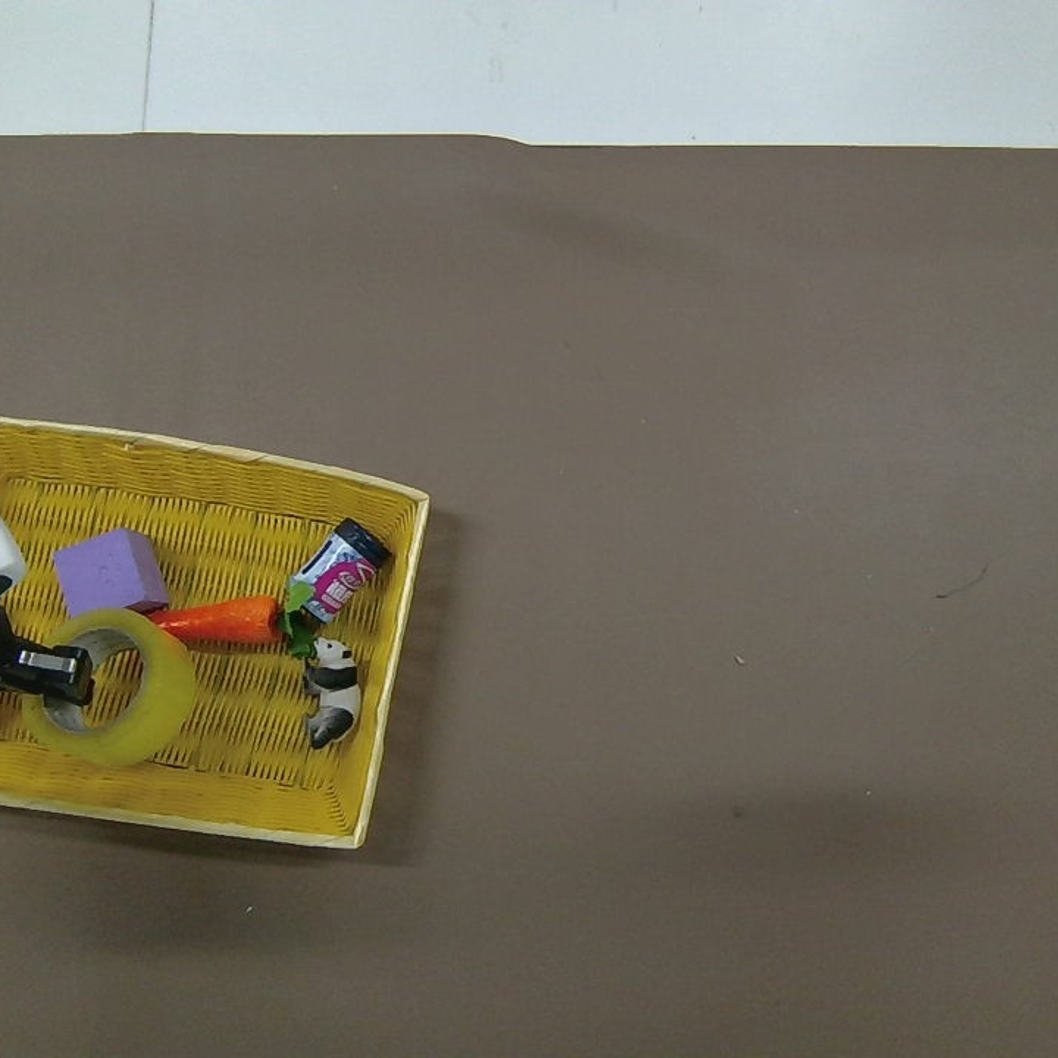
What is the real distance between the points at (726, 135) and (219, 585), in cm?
61.2
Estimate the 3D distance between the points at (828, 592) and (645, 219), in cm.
37.2
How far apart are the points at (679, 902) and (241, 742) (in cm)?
39.1
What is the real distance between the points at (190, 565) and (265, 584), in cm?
6.7
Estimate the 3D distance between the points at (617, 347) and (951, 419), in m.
0.304
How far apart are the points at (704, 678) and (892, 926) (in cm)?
25.7
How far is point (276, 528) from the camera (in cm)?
86.9
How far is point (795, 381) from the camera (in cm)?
89.9
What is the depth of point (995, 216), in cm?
92.6
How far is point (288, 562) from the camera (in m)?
0.862
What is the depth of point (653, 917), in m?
0.836
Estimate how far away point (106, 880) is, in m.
0.823
